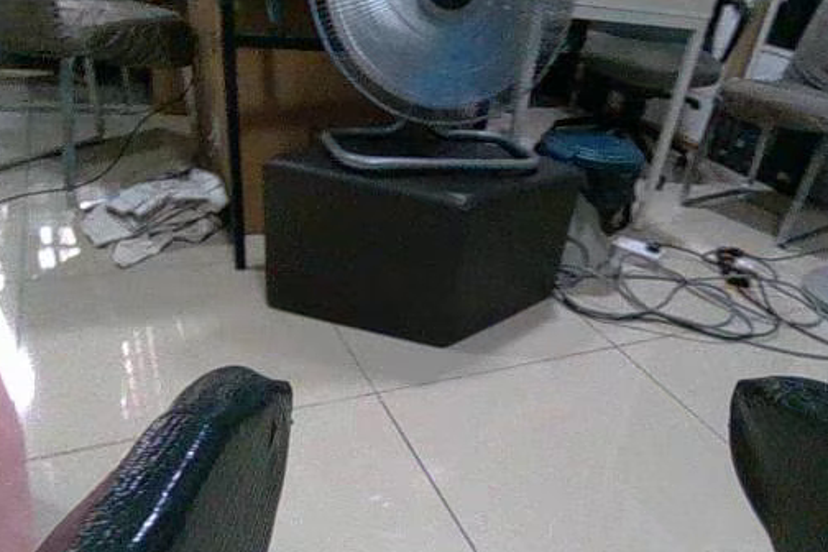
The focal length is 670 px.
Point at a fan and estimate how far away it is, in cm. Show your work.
Pixel: (437, 17)
Opposite edges: (337, 64), (549, 64)
Span in pixels = 549 - 337 = 212 px
Physical span ≈ 35.9 cm
Depth = focal length · physical span / span in pixels = 670 · 35.9 / 212 = 113.5 cm
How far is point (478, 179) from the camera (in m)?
1.140
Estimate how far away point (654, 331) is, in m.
1.356
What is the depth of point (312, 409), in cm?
102.6
